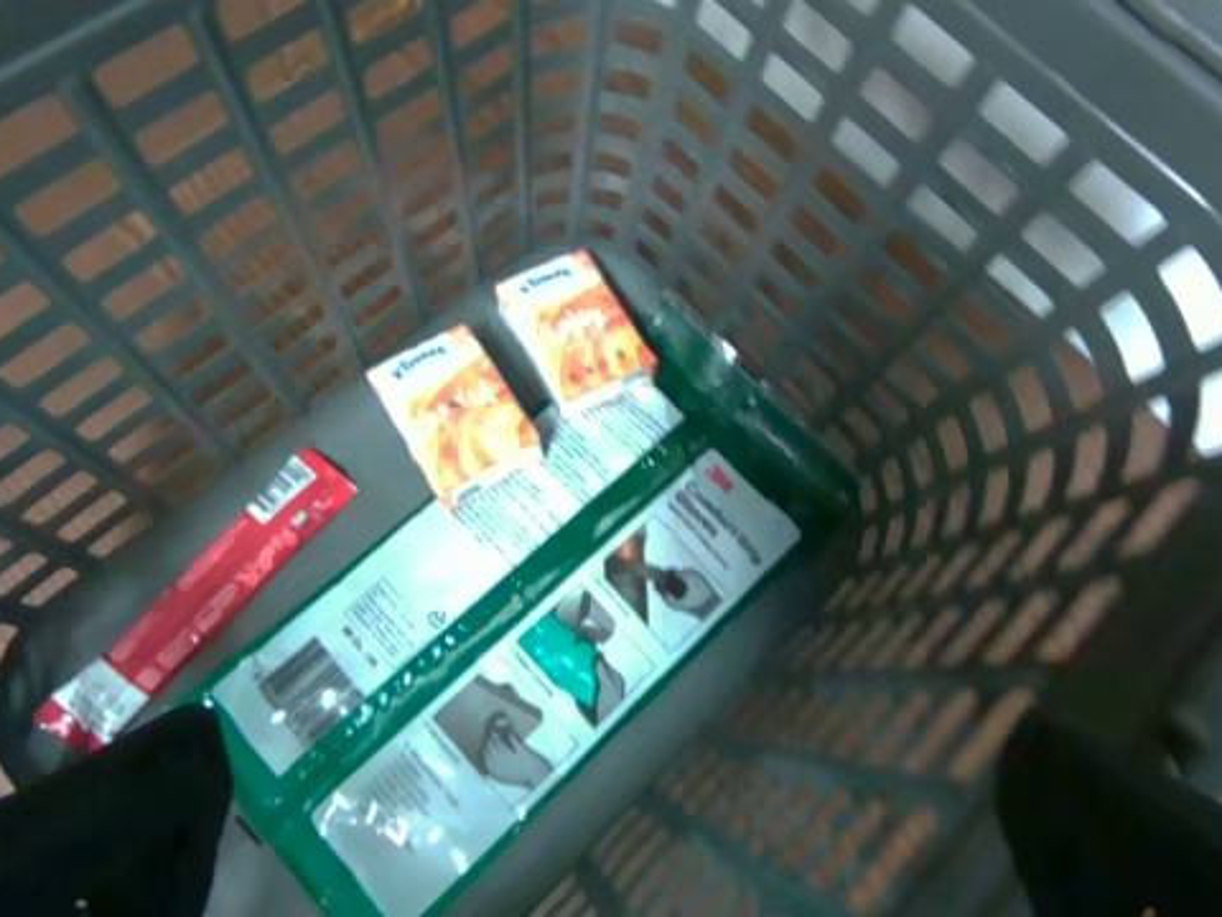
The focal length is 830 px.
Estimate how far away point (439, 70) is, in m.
0.29
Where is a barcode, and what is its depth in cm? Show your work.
Position in the image: (309, 689)
Edges: (283, 664), (335, 723)
Apparent span = √((335 − 283)² + (723 − 664)²) = 79 px
Real span ≈ 3.4 cm
Distance = focal length × real span / apparent span = 830 × 3.4 / 79 = 35.7 cm
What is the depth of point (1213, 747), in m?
0.14
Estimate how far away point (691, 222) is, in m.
0.38
